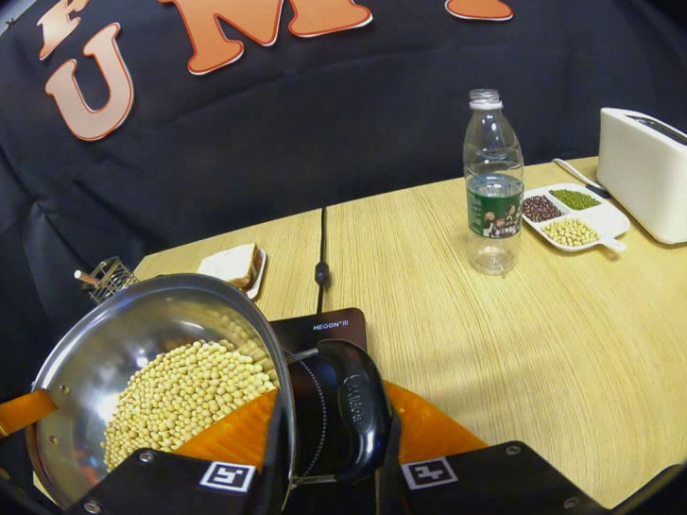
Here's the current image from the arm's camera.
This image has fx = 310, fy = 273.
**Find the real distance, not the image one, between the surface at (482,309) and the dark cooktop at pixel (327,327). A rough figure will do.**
17 cm.

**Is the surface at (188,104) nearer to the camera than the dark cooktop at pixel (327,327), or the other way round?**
The dark cooktop at pixel (327,327).

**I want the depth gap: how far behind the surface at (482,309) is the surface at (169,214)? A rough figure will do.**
38 cm.

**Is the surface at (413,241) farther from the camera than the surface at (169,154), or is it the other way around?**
The surface at (169,154).

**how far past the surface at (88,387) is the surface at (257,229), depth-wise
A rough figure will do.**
44 cm.

